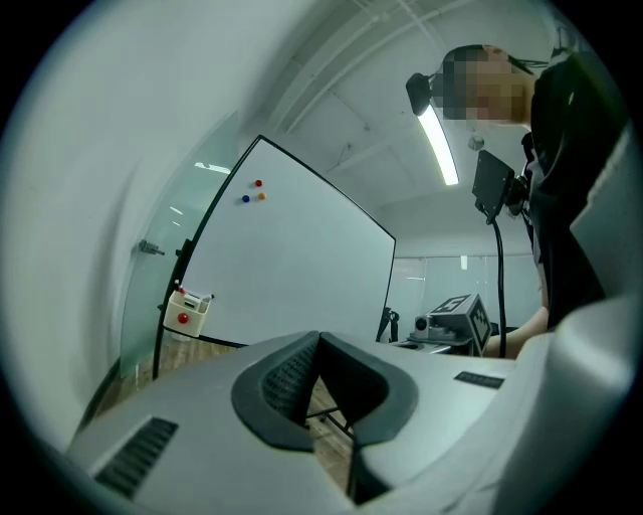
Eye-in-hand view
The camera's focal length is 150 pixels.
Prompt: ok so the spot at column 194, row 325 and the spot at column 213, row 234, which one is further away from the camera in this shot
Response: the spot at column 213, row 234

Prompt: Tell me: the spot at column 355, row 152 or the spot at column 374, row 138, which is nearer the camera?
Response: the spot at column 374, row 138

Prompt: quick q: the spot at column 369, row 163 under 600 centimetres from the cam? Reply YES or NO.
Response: YES

